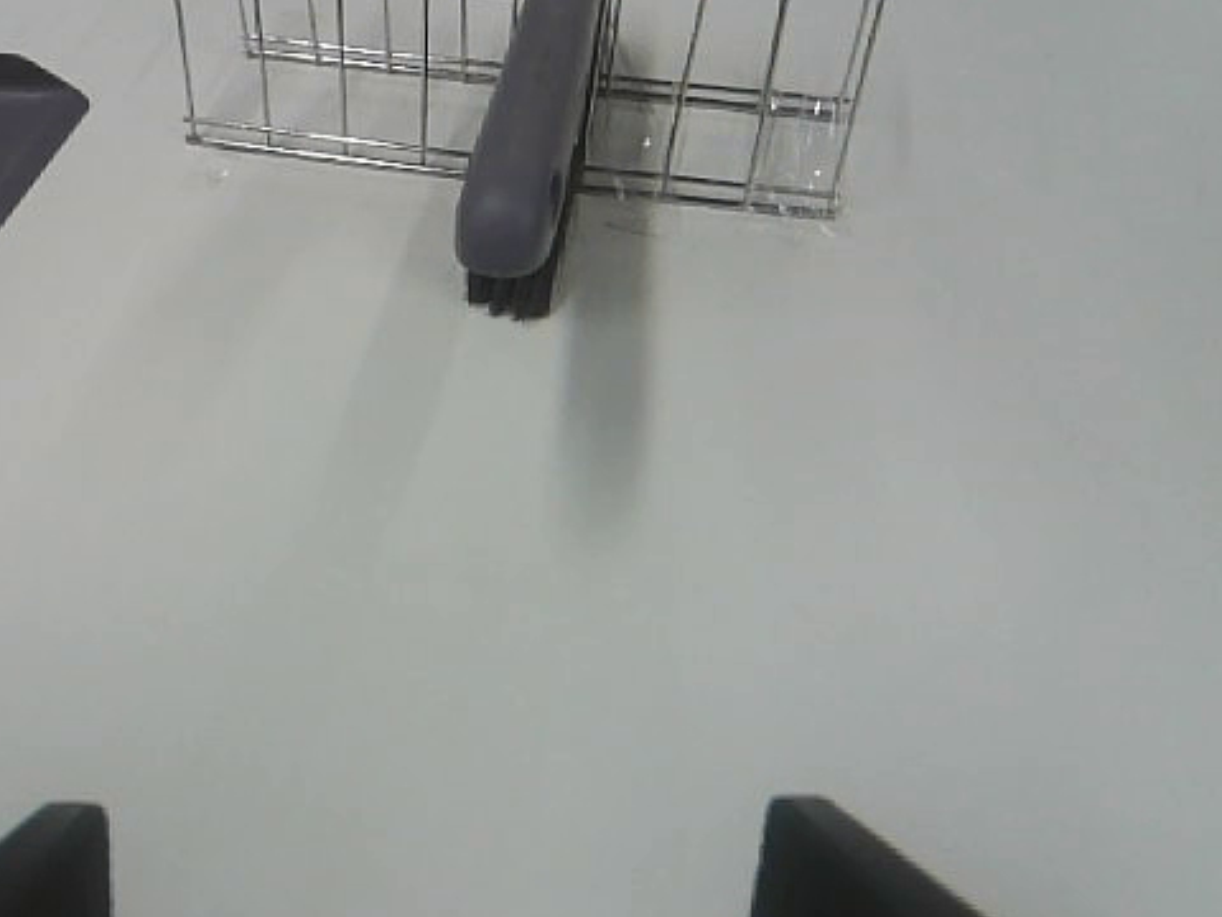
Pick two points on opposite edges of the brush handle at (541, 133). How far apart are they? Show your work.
Actual size ≈ 2.7 cm
Opposite edges: (485, 119), (574, 142)
Size in pixels = sqrt((574 - 485)^2 + (142 - 119)^2) = 92 px
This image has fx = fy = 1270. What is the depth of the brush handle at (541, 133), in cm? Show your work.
Distance = focal length * actual size / size in pixels = 1270 * 2.7 / 92 = 37.3 cm
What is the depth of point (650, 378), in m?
0.501
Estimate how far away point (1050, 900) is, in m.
0.365
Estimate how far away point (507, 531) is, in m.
0.450
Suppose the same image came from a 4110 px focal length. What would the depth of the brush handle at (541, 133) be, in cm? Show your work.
Distance = focal length * actual size / size in pixels = 4110 * 2.7 / 92 = 120.6 cm
